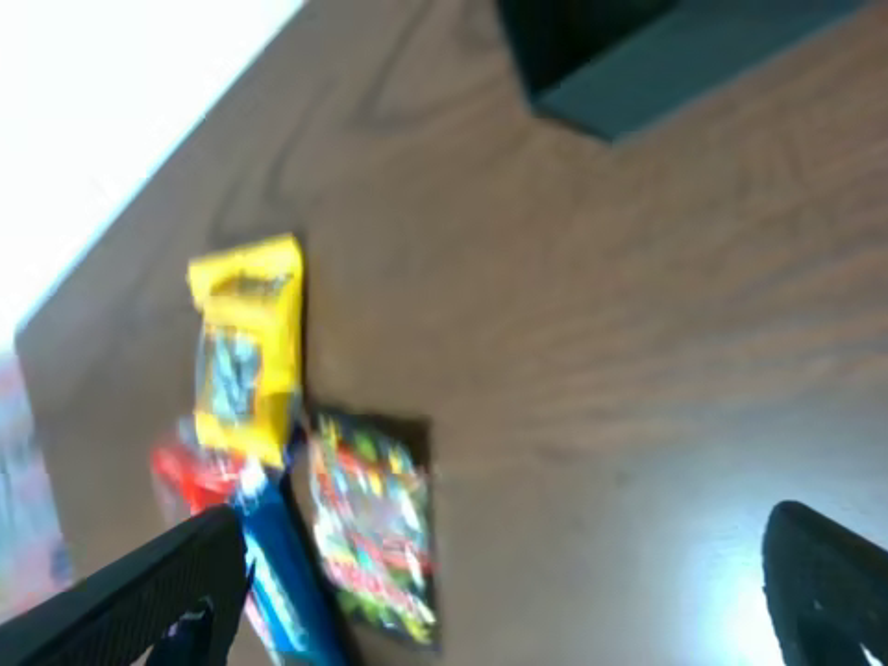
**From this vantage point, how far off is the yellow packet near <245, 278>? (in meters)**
0.450

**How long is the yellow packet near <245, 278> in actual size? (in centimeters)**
15.6

